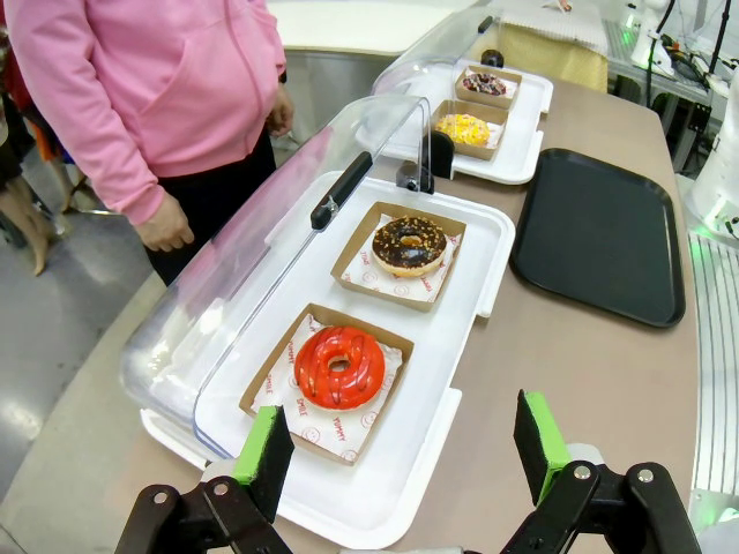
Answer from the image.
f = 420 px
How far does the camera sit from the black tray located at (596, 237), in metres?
Approx. 0.562 m.
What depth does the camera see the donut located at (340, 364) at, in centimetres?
Approx. 42.6 cm.
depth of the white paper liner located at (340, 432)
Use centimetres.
Approx. 40.3 cm.
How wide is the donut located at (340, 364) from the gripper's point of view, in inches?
Approx. 3.5 in.
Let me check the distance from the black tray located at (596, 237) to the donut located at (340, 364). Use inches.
Approx. 16.6 in.
